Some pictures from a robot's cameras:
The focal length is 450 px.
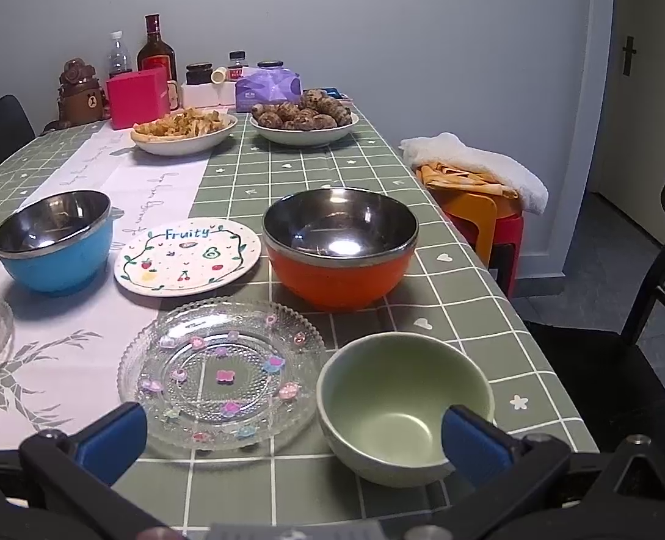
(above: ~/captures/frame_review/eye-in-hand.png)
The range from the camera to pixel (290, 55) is 110.9 centimeters.
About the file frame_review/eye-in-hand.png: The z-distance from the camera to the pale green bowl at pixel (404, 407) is 28.1 centimeters.
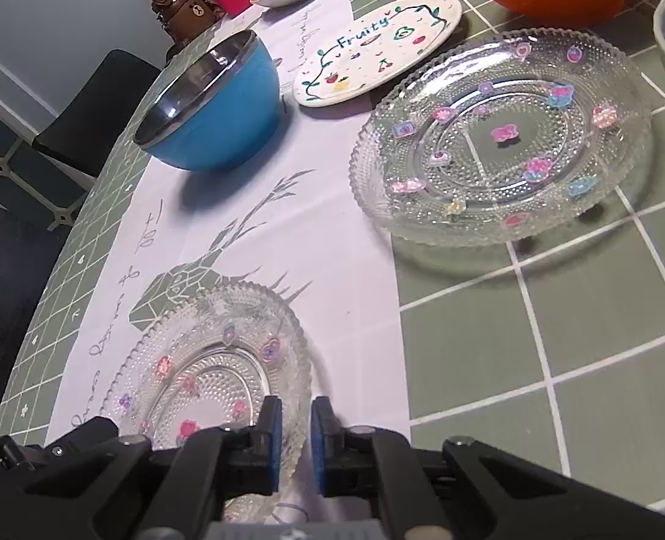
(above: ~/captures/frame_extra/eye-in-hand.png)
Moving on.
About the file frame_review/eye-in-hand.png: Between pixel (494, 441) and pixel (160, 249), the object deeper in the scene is pixel (160, 249).
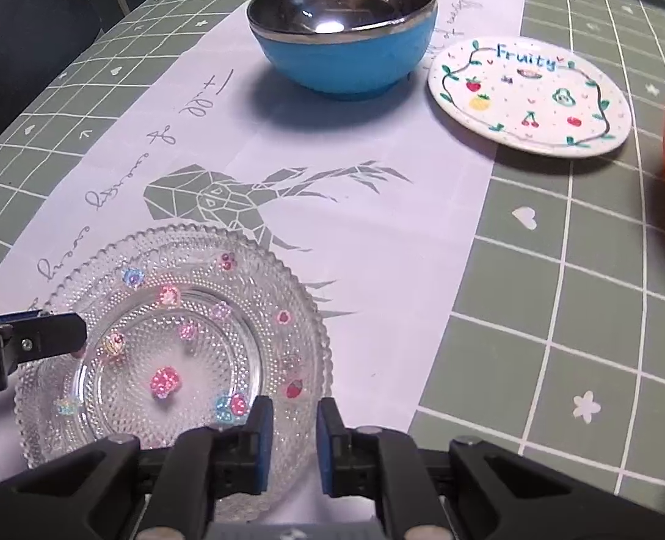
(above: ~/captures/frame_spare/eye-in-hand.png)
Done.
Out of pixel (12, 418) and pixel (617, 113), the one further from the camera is pixel (617, 113).
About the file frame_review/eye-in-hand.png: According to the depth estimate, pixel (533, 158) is 137.4 centimeters from the camera.
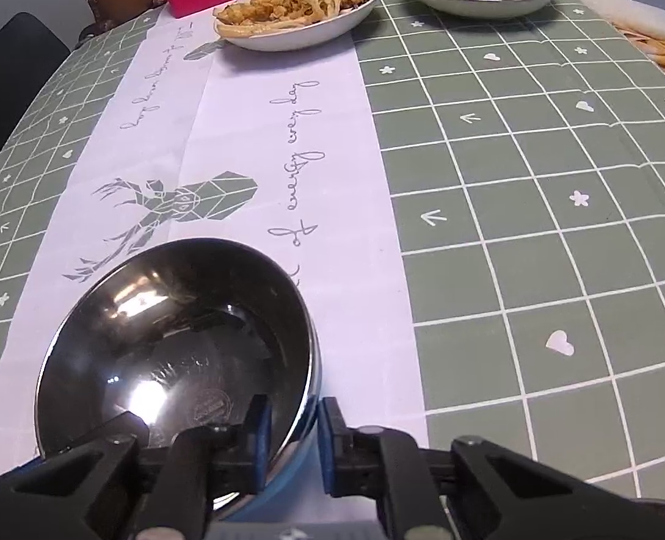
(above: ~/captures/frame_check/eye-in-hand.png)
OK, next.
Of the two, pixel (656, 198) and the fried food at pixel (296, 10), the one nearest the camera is pixel (656, 198).
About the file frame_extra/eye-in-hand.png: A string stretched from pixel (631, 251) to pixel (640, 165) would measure 4.2 centimeters.
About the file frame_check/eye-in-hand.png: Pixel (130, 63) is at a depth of 53.8 centimeters.
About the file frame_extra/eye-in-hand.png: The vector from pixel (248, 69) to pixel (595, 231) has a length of 24.4 centimeters.
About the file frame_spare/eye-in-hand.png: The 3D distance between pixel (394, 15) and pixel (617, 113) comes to 17.0 centimeters.
